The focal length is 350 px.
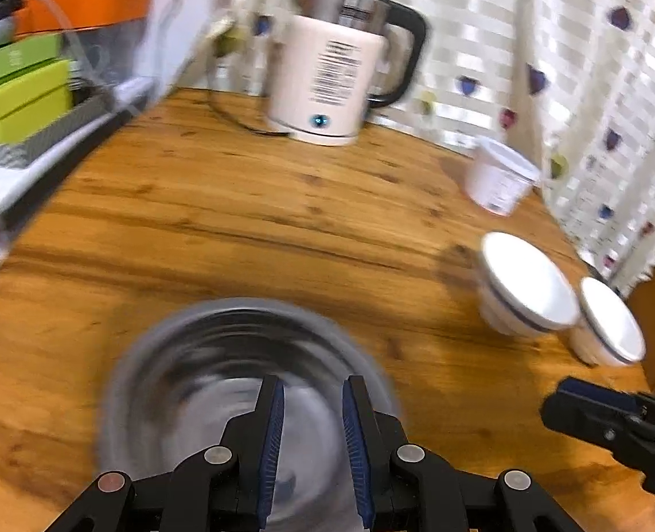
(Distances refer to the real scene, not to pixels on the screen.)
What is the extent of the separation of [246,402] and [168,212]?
0.678 feet

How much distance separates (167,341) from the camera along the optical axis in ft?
0.483

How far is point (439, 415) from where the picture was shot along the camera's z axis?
0.227 meters

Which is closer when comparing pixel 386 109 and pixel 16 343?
pixel 16 343

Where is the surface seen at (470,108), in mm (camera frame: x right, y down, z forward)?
(302, -336, 651)

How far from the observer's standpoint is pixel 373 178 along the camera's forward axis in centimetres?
45.5

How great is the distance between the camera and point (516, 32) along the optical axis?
0.517 m

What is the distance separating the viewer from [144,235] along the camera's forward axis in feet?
0.896

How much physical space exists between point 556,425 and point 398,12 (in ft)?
1.690

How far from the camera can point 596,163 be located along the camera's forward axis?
2.333 feet

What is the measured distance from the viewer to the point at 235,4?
0.433 meters

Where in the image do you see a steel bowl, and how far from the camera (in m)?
(198, 372), 0.162 m

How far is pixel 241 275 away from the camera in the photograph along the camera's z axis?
27.1cm

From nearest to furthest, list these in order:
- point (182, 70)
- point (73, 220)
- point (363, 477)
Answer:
point (363, 477), point (73, 220), point (182, 70)

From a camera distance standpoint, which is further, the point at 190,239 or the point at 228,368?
the point at 190,239

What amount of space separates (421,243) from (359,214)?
74 mm

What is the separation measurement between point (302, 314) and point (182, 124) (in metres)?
0.399

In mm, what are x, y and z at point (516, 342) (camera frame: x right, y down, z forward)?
(187, 71, 305)

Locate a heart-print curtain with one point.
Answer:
[628, 56]
